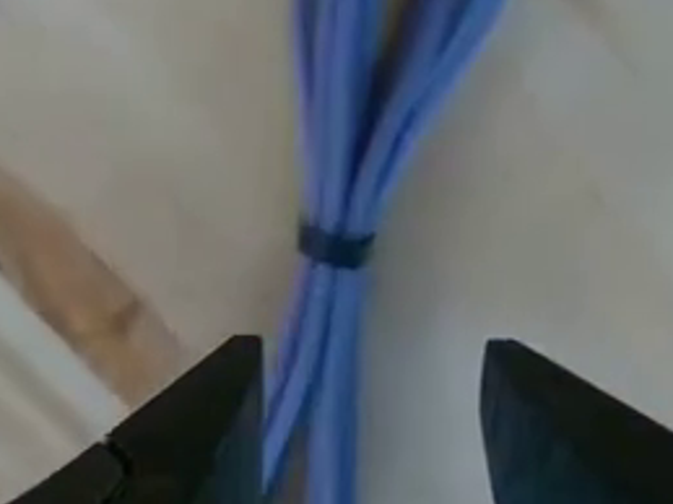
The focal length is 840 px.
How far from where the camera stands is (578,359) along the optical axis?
0.151 meters

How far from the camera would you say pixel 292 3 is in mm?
134

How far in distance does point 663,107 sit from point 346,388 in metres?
0.071

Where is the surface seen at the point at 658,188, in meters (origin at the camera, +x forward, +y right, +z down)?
(0.146, 0.055, -0.011)

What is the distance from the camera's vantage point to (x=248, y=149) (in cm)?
14.1

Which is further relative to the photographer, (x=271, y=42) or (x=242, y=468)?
(x=271, y=42)

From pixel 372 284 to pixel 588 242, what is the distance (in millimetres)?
38

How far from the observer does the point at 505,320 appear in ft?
0.489

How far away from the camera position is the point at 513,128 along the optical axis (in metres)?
0.142

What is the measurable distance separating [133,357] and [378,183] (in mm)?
53

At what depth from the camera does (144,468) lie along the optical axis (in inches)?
2.72

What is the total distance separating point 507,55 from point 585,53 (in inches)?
0.51

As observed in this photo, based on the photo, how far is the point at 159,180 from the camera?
142mm

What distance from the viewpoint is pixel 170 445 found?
2.91 inches

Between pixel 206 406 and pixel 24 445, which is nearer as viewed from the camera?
pixel 206 406

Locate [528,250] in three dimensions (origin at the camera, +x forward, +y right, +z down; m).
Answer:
(0.147, 0.033, 0.000)

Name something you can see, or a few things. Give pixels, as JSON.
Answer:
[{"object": "coiled USB cable", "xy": [365, 162]}]

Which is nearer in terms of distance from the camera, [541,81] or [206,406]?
[206,406]
